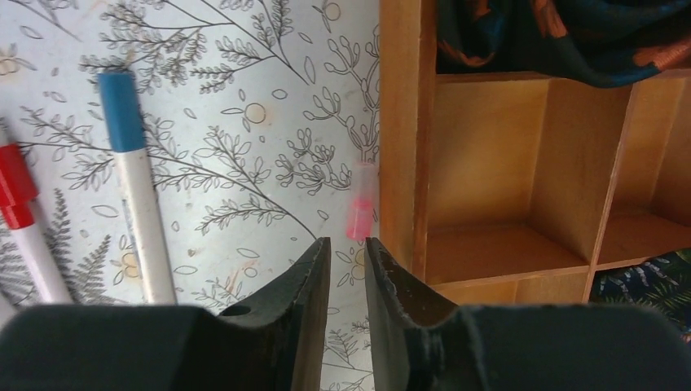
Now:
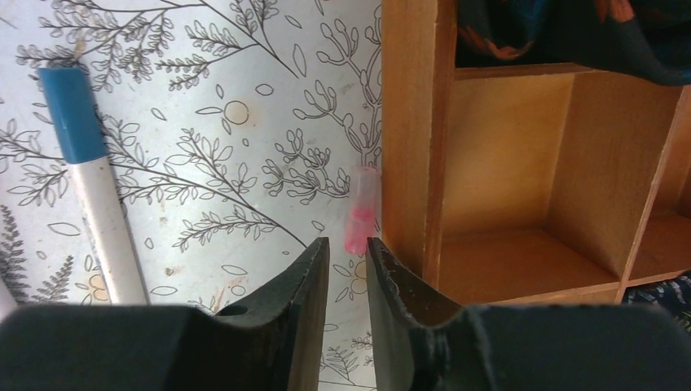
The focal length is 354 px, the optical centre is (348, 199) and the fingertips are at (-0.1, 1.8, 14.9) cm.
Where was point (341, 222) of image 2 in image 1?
[343, 212]
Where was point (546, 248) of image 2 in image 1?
[527, 239]
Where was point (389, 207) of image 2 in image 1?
[385, 199]
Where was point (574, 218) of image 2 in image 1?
[551, 212]
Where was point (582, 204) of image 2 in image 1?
[557, 198]
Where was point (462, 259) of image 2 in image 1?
[450, 247]
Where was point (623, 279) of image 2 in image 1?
[592, 263]
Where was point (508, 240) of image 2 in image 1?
[493, 232]
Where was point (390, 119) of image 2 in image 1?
[386, 120]
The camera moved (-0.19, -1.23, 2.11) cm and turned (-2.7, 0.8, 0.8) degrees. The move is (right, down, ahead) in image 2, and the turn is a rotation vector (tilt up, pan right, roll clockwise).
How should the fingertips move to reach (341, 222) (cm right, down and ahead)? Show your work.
In image 1: (343, 212)
Lens distortion: small
Corrected for the turn = (343, 212) rotated by (2.7, -0.8, -0.8) degrees = (338, 195)
Shift in y = 195 - 222 = -27 px
Pixels from centre = 195 - 199 = -4 px
Depth = (focal length * move down - pixels from centre * move ahead) / shift = (354 * (-1.23) - (-4) * 2.11) / (-27) = (-435.42 - (-8.44)) / (-27) = -426.98 / (-27) = 15.8 cm
Right of the camera = (x - centre x) * depth / focal length = (341 - 348) * 15.8 / 354 = -0.3 cm
Down from the camera = (y - centre y) * depth / focal length = (222 - 199) * 15.8 / 354 = 1.0 cm
Offset = (right, down, depth) - fingertips = (-0.3, 1.0, 15.8) - (-0.1, 1.8, 14.9) = (-0.2, -0.8, 0.9) cm
Between the fingers? maybe
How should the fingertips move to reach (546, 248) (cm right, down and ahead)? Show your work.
In image 1: (527, 239)
Lens distortion: small
Corrected for the turn = (527, 239) rotated by (2.7, -0.8, -0.8) degrees = (521, 220)
Shift in y = 220 - 248 = -28 px
Pixels from centre = 220 - 199 = 21 px
Depth = (focal length * move down - pixels from centre * move ahead) / shift = (354 * (-1.23) - 21 * 2.11) / (-28) = (-435.42 - 44.31) / (-28) = -479.73 / (-28) = 17.1 cm
Right of the camera = (x - centre x) * depth / focal length = (546 - 348) * 17.1 / 354 = 9.6 cm
Down from the camera = (y - centre y) * depth / focal length = (248 - 199) * 17.1 / 354 = 2.4 cm
Offset = (right, down, depth) - fingertips = (9.6, 2.4, 17.1) - (-0.1, 1.8, 14.9) = (9.7, 0.6, 2.2) cm
Between the fingers? no
